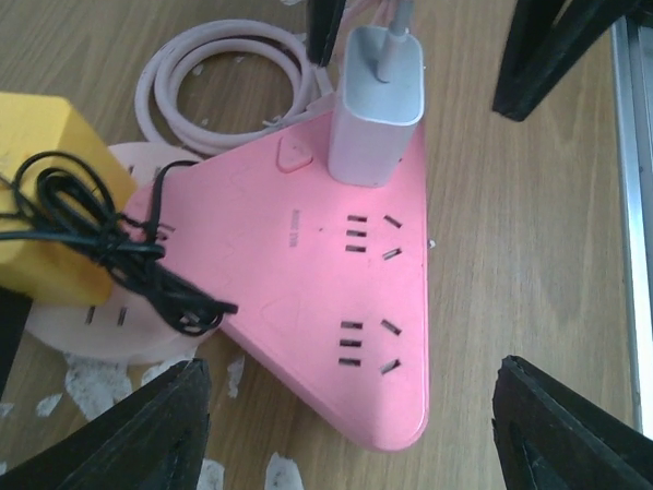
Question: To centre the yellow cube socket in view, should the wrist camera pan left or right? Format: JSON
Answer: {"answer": "left"}

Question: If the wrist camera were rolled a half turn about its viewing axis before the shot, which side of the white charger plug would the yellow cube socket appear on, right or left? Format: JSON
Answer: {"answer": "right"}

